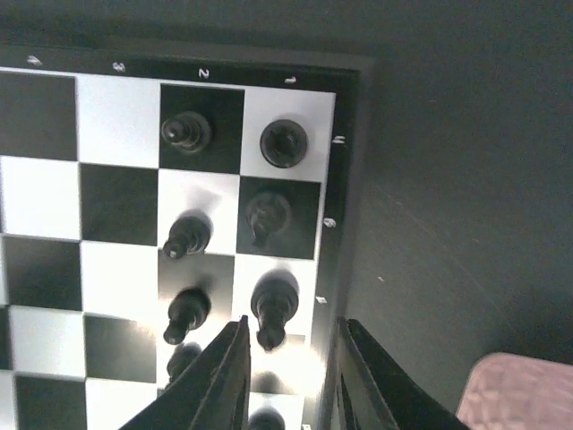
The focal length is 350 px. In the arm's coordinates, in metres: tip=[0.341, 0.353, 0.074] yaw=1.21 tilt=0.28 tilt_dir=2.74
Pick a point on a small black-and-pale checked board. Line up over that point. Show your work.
Small black-and-pale checked board: at (96, 192)
Where the gripper would land: (291, 282)
Error right in the image ≈ -0.076 m
Error up in the image ≈ 0.035 m
Image right, in the arm's axes = (cos(yaw), sin(yaw)) = (cos(1.21), sin(1.21)) = (0.353, 0.936)
Image up, in the arm's axes = (-sin(yaw), cos(yaw)) = (-0.936, 0.353)
Move = error right × image right + error up × image up = -0.076 × (0.353, 0.936) + 0.035 × (-0.936, 0.353) = (-0.060, -0.059) m
Goal = tip + move = (0.341, 0.353) + (-0.060, -0.059) = (0.281, 0.294) m
Length of the move = √((-0.060)² + (-0.059)²) = 0.084 m
Lined up before the move (within 0.02 m)? 0.084 ≥ 0.02, so no
